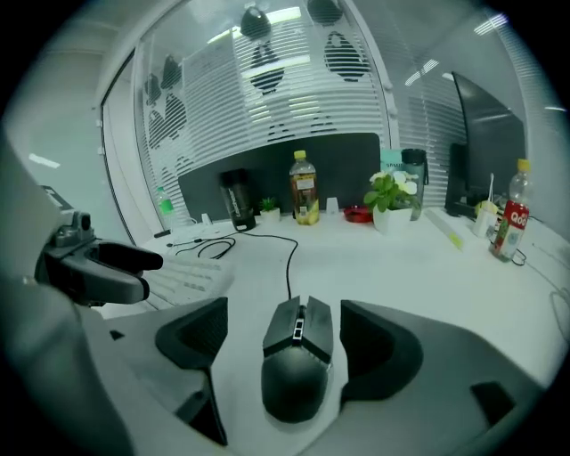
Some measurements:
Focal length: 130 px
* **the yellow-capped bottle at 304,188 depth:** 33 centimeters
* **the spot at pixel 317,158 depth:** 37 centimeters
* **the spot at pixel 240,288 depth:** 21 centimeters
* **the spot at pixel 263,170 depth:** 42 centimeters
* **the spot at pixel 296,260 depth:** 25 centimeters
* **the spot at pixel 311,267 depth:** 23 centimeters
